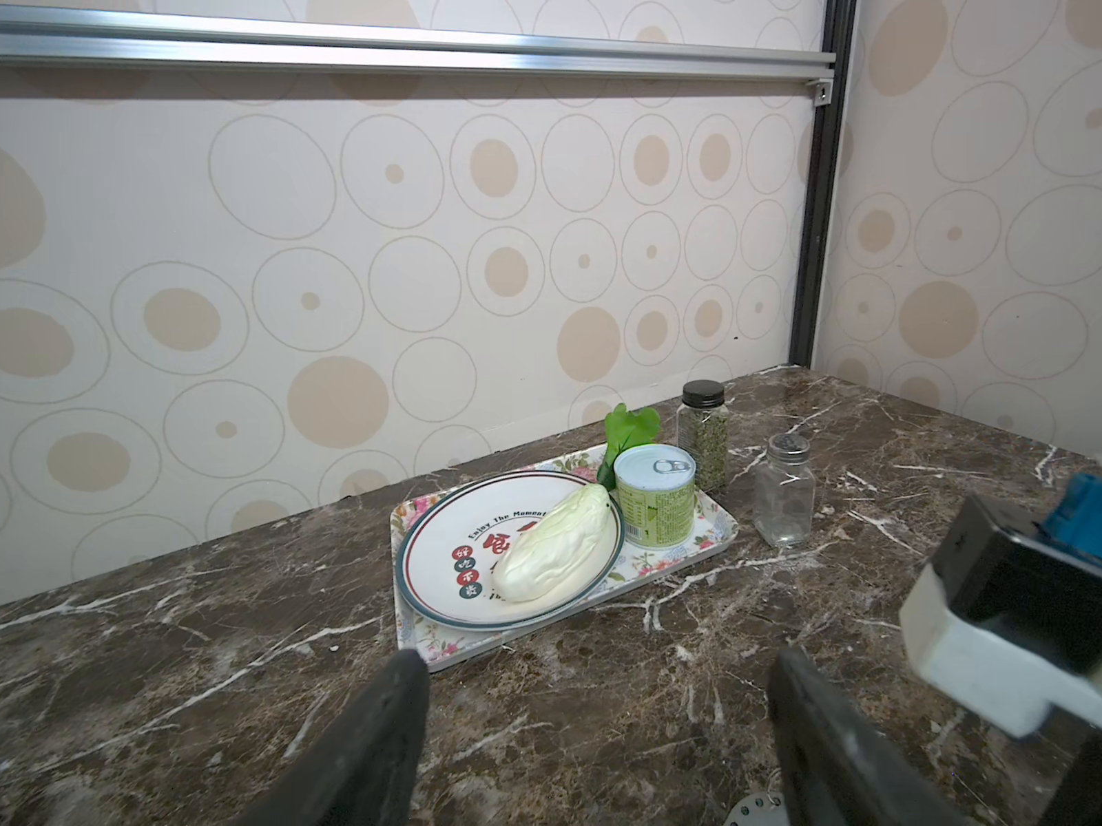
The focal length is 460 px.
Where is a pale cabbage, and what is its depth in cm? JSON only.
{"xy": [560, 543], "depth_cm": 36.7}
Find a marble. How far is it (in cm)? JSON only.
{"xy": [138, 692], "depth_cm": 33.2}
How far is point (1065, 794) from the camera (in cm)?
14.1
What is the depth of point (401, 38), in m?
0.443
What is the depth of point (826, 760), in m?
0.072
